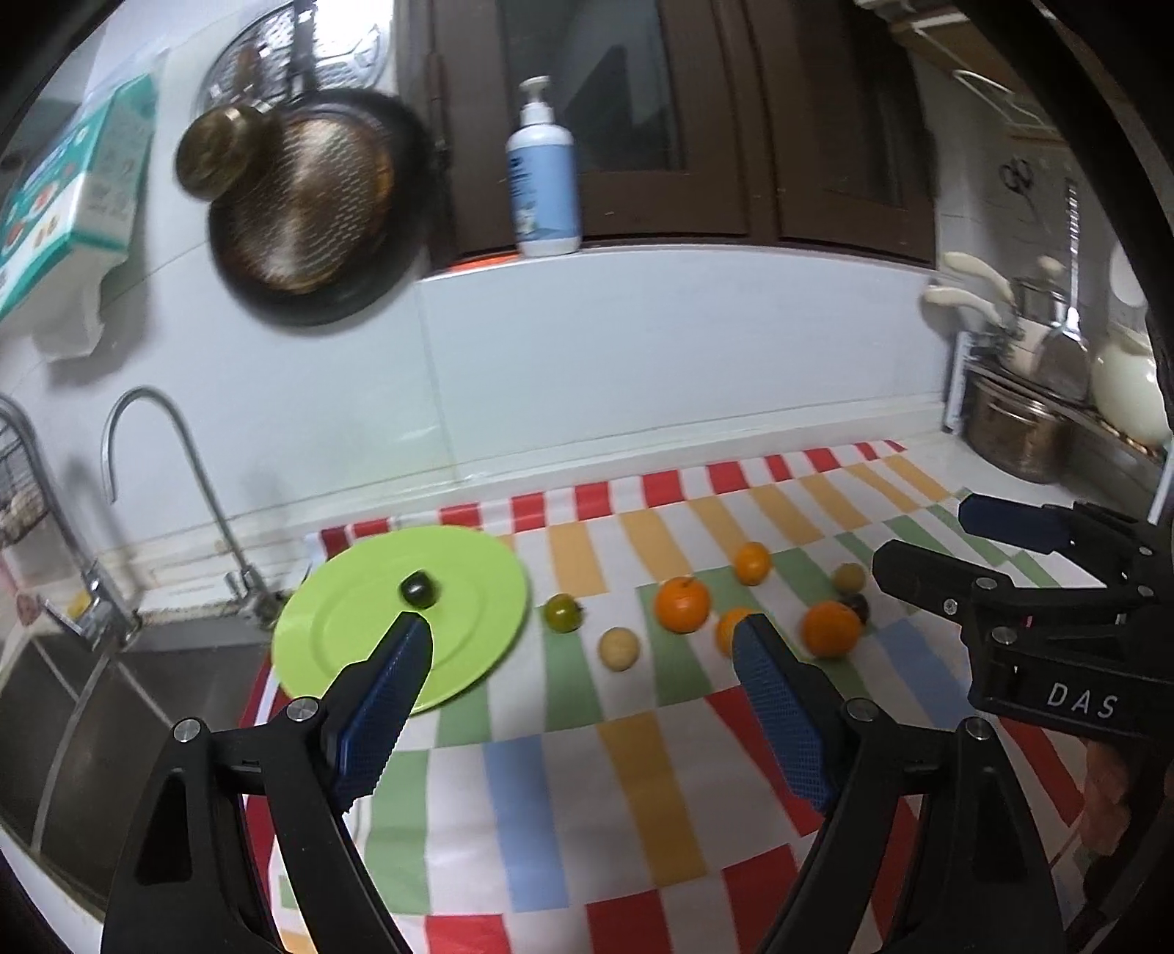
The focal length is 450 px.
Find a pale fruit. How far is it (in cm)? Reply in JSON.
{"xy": [618, 648], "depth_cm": 27.4}
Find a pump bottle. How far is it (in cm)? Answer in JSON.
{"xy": [541, 177], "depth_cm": 32.6}
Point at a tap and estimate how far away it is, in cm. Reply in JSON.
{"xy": [205, 484], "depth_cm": 28.8}
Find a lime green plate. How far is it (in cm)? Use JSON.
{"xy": [470, 624], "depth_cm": 32.0}
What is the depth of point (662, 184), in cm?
40.0
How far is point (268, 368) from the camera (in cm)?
34.4
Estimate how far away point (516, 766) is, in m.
0.223
